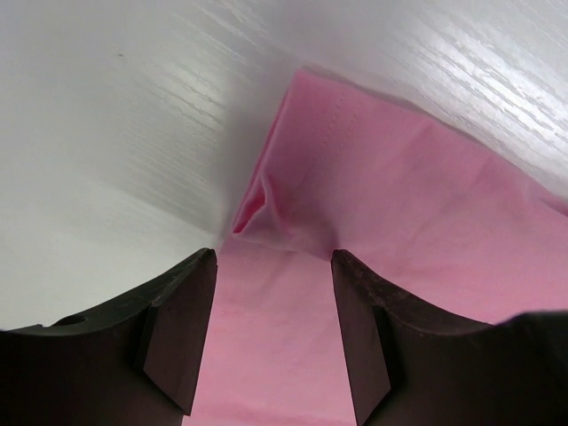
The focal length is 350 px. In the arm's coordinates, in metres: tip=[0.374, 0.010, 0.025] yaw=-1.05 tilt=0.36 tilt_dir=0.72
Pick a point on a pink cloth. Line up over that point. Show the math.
Pink cloth: pixel (361, 175)
Going straight down, the gripper lands at: (274, 248)
Offset right in the image ≈ 0.034 m
Offset up in the image ≈ 0.036 m
Image right, in the arm's axes = (cos(yaw), sin(yaw)) = (cos(-1.05), sin(-1.05)) = (0.498, -0.867)
Image up, in the arm's axes = (-sin(yaw), cos(yaw)) = (0.867, 0.498)
Move = offset right × image right + offset up × image up = 0.034 × (0.498, -0.867) + 0.036 × (0.867, 0.498) = (0.048, -0.012) m
Target = tip + move = (0.374, 0.010) + (0.048, -0.012) = (0.422, -0.002) m
Length of the move = √(0.048² + (-0.012)²) = 0.049 m
Lined up before moving (within 0.02 m)? 0.049 ≥ 0.02, so no
